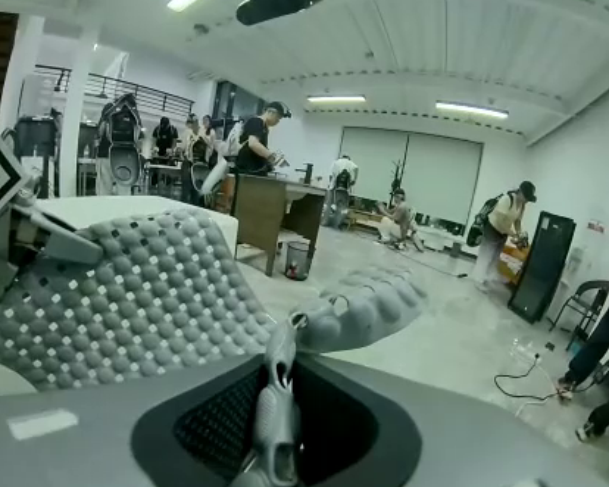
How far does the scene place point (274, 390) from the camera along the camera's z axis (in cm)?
8.8

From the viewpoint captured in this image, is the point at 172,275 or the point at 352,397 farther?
the point at 172,275

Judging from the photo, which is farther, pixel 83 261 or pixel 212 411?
pixel 83 261

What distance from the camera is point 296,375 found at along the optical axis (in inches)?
3.69

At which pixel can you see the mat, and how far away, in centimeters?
(134,286), 24.1 centimeters

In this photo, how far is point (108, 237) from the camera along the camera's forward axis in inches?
8.65

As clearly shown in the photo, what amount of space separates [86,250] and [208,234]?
0.18 meters

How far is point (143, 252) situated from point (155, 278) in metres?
0.04

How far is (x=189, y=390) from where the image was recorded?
63mm

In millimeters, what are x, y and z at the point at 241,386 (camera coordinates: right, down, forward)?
(-25, 58, 78)

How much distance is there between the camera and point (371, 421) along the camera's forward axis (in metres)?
0.06

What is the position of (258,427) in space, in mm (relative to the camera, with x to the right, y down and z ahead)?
(-18, 79, 77)

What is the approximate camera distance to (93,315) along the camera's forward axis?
0.639ft

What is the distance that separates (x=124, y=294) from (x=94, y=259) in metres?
0.06

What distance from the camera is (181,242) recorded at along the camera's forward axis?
0.30 meters

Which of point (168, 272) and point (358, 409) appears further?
point (168, 272)

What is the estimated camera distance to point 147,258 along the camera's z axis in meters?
0.26

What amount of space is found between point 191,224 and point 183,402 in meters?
0.30
